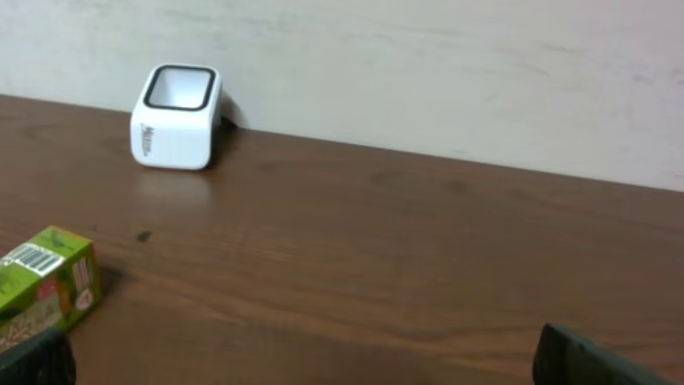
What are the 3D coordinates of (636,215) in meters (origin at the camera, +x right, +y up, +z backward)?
(0.320, -0.025, -0.529)

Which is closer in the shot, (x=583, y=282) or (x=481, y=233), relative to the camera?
(x=583, y=282)

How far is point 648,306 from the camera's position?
391 millimetres

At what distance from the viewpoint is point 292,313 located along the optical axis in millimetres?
330

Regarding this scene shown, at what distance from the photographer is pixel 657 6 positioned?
0.51m

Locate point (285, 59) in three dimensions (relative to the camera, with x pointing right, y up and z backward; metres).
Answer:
(-0.071, 0.166, -0.571)

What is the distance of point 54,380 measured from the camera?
8.1 cm

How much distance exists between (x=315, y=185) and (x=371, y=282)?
16.0 cm

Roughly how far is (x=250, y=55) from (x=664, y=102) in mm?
486

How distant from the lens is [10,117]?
56.4 centimetres

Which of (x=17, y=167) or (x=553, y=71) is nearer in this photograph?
(x=17, y=167)

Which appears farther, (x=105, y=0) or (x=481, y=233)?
(x=105, y=0)

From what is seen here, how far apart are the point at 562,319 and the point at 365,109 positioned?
13.15 inches

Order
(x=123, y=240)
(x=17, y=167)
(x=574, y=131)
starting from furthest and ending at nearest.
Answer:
(x=574, y=131) > (x=17, y=167) > (x=123, y=240)

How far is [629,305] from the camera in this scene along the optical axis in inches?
15.34

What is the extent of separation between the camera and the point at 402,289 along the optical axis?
14.52 inches

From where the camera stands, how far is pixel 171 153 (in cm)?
48.1

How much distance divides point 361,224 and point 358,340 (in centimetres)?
14.6

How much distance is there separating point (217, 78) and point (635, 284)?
1.515 ft

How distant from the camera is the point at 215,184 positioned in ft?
1.57

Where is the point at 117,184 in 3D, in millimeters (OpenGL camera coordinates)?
(-232, 9, -453)

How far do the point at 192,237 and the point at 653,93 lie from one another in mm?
528

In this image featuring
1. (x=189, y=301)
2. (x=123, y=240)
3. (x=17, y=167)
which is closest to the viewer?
(x=189, y=301)
